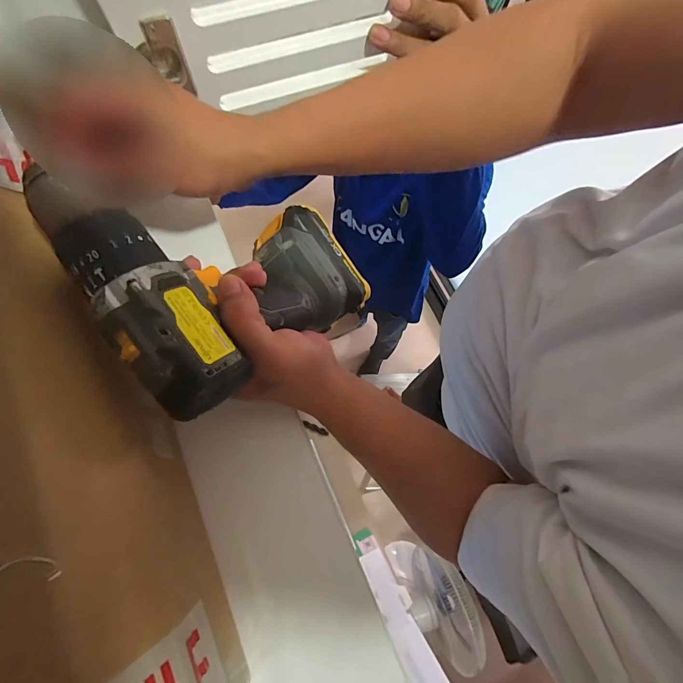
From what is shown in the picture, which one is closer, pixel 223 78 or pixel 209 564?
pixel 209 564

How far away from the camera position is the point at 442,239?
971 millimetres

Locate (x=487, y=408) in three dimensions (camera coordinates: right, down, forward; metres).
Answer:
(0.153, 0.070, 0.374)

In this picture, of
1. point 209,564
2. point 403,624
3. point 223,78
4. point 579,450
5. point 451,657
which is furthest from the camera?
point 451,657

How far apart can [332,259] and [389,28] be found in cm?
21.8

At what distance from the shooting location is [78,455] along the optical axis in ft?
0.569

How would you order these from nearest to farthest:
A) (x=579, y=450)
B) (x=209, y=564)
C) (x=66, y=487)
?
(x=66, y=487) → (x=579, y=450) → (x=209, y=564)

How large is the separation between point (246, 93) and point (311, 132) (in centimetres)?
12.5

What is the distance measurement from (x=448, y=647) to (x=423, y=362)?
51.95 inches

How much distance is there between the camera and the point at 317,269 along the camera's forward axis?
1.006ft

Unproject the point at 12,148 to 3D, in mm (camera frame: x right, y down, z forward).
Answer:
(-206, -121, 223)

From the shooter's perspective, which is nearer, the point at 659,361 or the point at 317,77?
the point at 659,361

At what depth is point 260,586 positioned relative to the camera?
258 millimetres

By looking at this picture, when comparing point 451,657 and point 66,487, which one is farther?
point 451,657

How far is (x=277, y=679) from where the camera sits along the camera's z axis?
243mm

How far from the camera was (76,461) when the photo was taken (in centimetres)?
17.1

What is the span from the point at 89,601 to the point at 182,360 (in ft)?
0.358

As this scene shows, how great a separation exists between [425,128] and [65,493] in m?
0.311

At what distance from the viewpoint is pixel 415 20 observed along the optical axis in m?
0.317

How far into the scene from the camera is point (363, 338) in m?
2.142

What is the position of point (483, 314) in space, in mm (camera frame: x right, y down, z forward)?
(146, -28, 368)

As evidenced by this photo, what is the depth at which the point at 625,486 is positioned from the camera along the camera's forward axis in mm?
173

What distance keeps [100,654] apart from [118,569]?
0.095 ft
